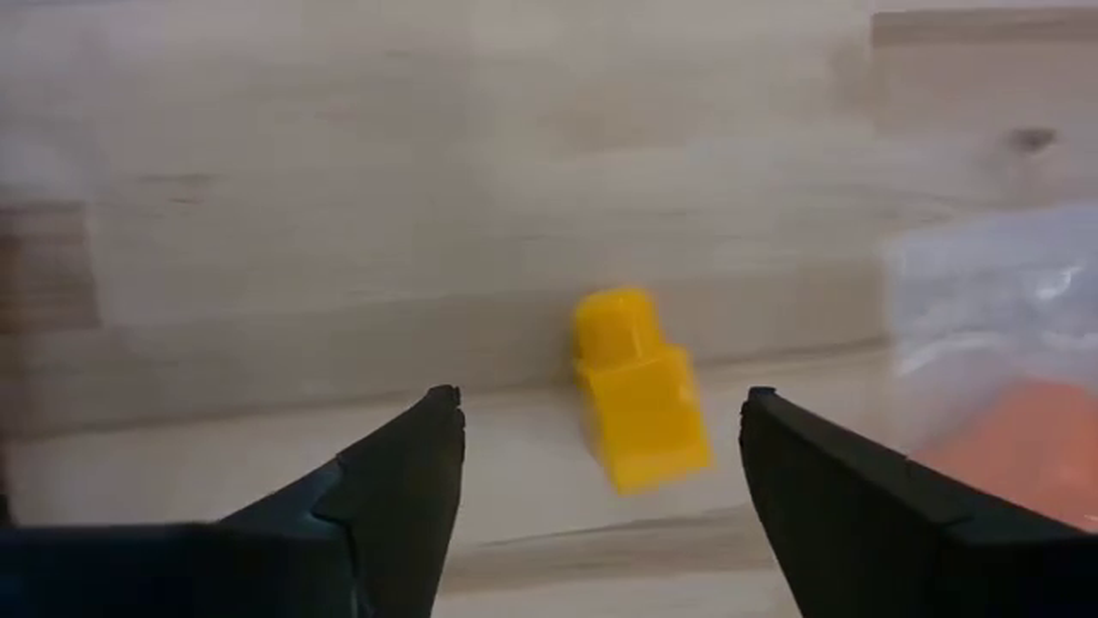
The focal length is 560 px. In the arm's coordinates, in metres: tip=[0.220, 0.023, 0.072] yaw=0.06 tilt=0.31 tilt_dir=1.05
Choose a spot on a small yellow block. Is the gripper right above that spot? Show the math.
Small yellow block: pixel (635, 369)
Where the gripper would land: (542, 348)
Gap right in the image ≈ 0.024 m
Gap up in the image ≈ -0.002 m
Image right, in the arm's axes = (cos(yaw), sin(yaw)) = (cos(0.06), sin(0.06)) = (0.998, 0.060)
Image up, in the arm's axes = (-sin(yaw), cos(yaw)) = (-0.060, 0.998)
Move = gap right × image right + gap up × image up = 0.024 × (0.998, 0.060) + (-0.002) × (-0.060, 0.998) = (0.024, -0.001) m
Target = tip + move = (0.220, 0.023) + (0.024, -0.001) = (0.244, 0.022) m
Distance to move = √(0.024² + (-0.001)²) = 0.024 m
Lined up (within 0.02 m)? 0.024 ≥ 0.02, so no
